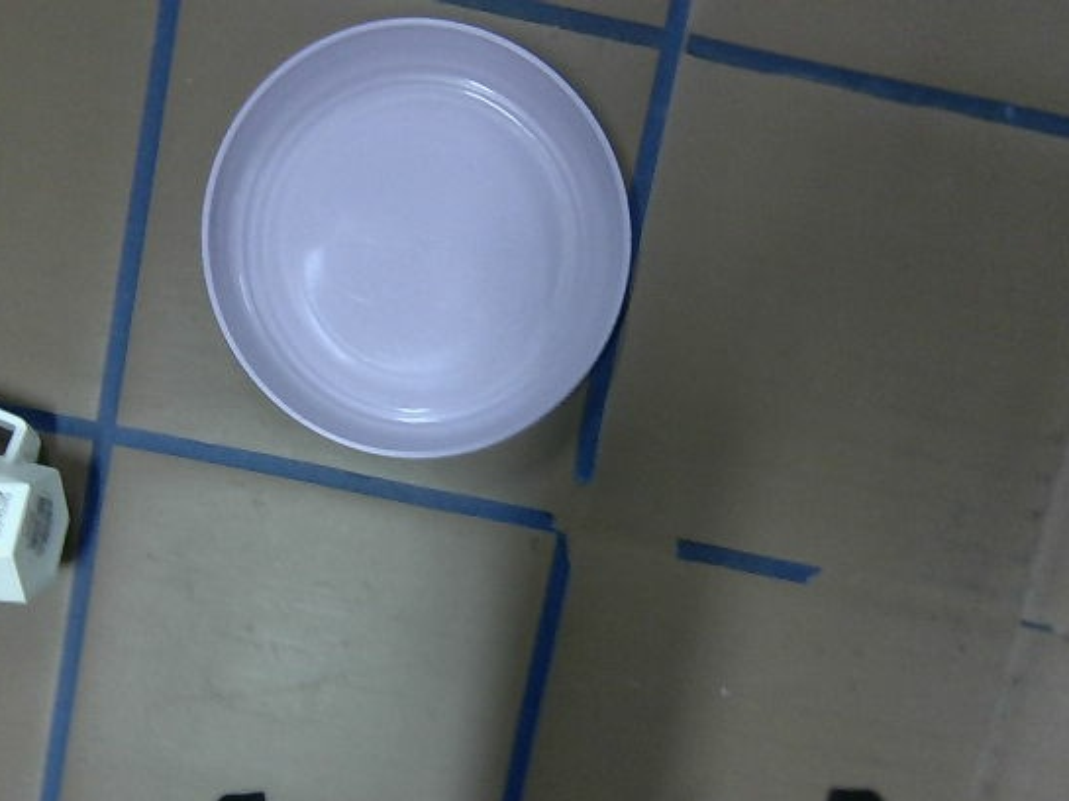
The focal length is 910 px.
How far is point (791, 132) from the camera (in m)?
0.441
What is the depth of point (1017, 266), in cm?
44.9
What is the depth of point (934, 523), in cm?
46.4
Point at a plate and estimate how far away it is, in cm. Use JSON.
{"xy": [418, 207], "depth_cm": 44.1}
